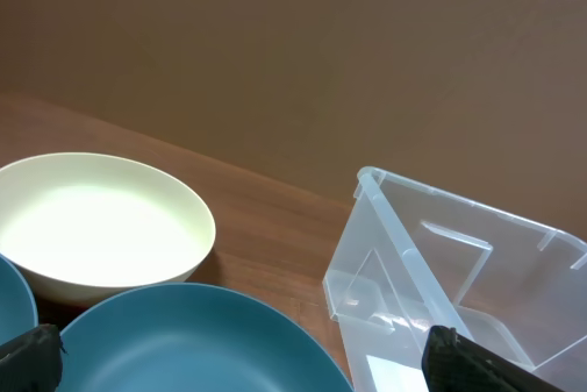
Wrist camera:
Question: State whether the blue bowl at (186, 353) appears left or right of the gripper.
Answer: left

Question: how far ahead of the gripper tips is the blue bowl at (186, 353) along its axis
Answer: 0.138 m

Question: Before grasping the container at (446, 262), does the gripper need to go left?
Answer: no

Question: Forward gap along the tool axis between gripper tips and the container at (446, 262)?
Answer: 0.304 m

Question: Self-check: in my camera frame, up or down to aim at the blue bowl at (186, 353)?
Answer: down

